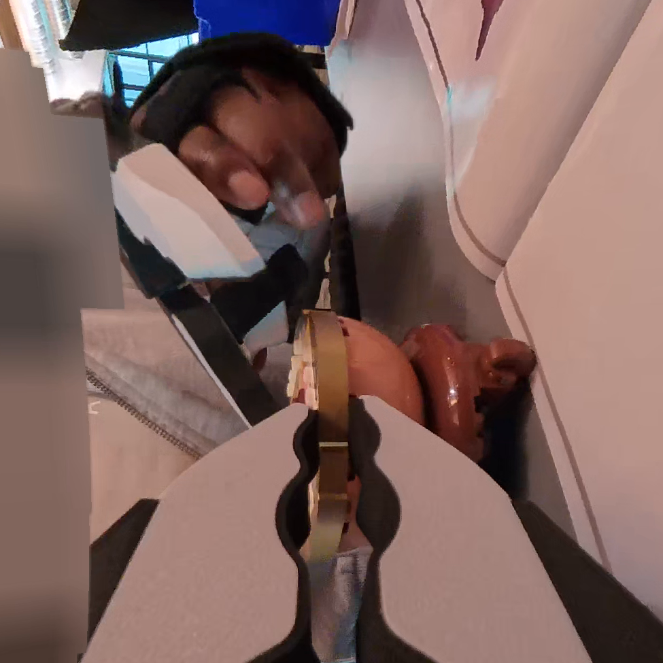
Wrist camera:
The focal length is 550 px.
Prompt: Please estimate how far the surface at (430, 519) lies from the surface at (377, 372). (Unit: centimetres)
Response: 7.5 cm

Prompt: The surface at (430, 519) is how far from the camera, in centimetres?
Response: 8.4 cm

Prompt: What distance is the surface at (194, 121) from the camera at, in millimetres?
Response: 204 mm

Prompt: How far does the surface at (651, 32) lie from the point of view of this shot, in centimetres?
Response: 13.0 cm

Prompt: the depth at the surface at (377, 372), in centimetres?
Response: 15.7 cm

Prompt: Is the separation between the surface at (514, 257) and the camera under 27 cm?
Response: yes

